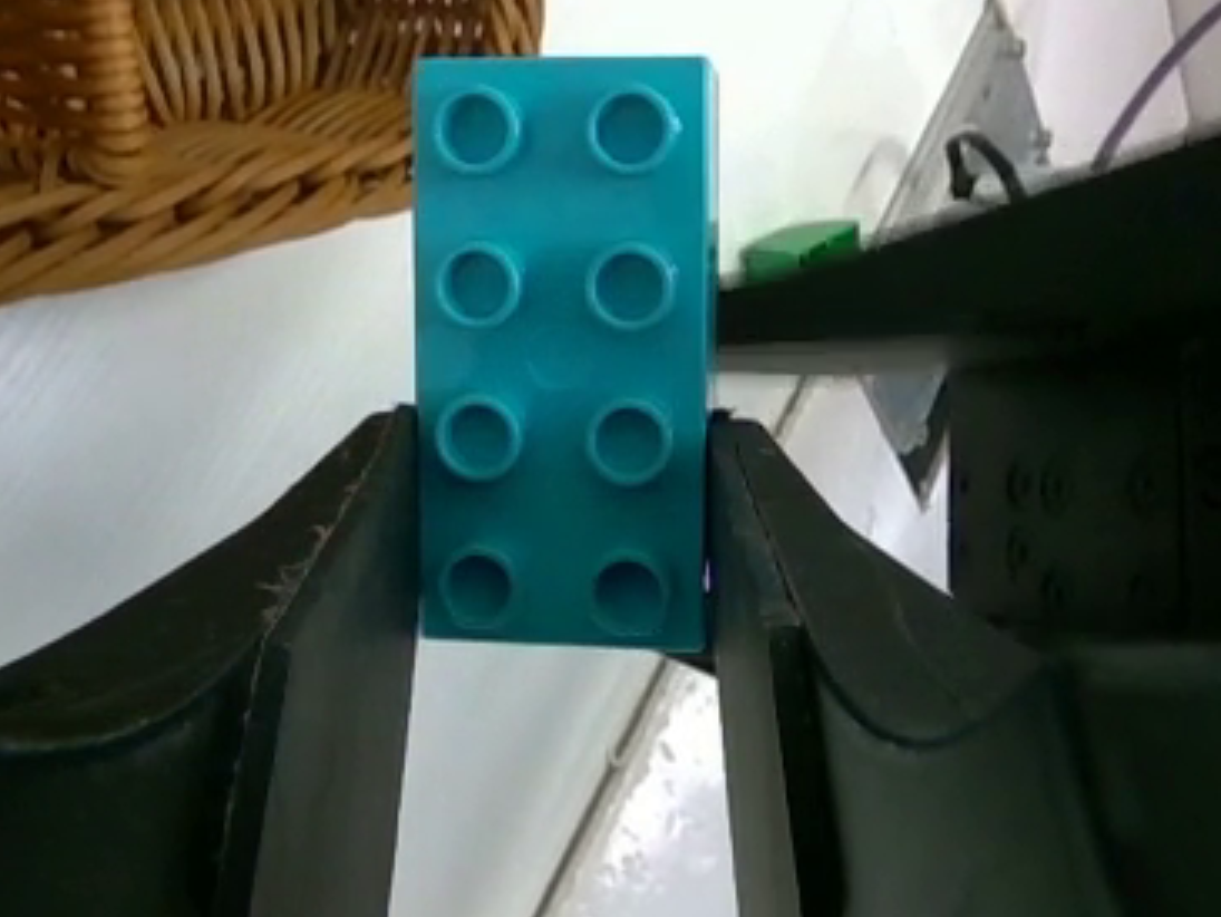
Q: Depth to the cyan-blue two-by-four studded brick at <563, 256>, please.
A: I'd say 0.141 metres.
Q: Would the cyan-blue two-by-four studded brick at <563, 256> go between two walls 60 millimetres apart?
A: yes
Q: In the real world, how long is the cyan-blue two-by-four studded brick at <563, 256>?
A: Around 0.063 metres, longest side.
